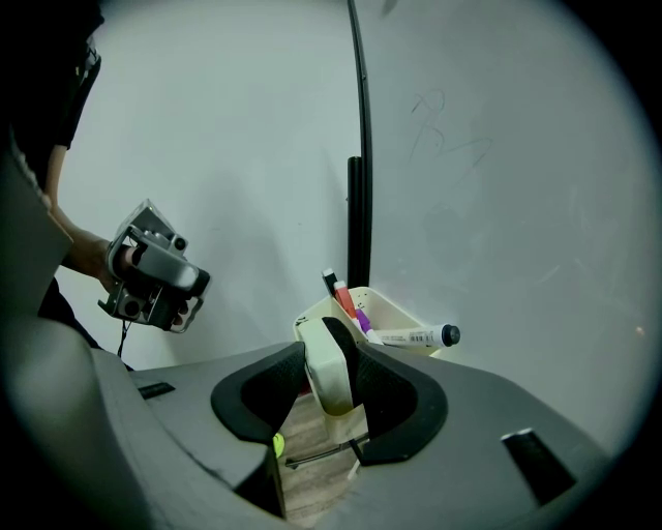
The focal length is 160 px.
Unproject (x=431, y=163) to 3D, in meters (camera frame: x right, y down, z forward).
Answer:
(0.074, -0.075, 0.092)

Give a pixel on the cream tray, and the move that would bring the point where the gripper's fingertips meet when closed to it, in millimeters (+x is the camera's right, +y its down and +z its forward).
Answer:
(402, 312), offset (76, -7, 34)

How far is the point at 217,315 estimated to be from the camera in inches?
21.90

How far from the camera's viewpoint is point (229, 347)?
604 mm

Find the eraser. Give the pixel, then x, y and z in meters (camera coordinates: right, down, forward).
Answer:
(328, 382), at (-0.002, 0.079, 0.091)

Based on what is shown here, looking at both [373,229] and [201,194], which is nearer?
[373,229]

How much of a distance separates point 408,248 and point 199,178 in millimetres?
674

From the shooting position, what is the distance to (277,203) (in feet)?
1.838

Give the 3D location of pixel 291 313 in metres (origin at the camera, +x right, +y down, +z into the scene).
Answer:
(-0.186, 0.225, 0.700)

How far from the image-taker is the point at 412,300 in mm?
129

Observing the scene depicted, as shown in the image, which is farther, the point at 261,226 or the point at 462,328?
the point at 261,226

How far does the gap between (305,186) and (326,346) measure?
621 millimetres

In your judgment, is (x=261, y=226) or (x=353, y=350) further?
(x=261, y=226)

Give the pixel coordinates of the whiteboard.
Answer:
(517, 208)

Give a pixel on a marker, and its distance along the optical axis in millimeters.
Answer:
(414,336), 113 millimeters

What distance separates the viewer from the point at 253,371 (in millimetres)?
61

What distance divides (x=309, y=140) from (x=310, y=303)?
28.48 inches

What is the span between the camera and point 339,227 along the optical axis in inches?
27.46

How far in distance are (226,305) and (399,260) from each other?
0.676 m

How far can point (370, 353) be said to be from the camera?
0.085m

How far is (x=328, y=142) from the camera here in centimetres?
57.1
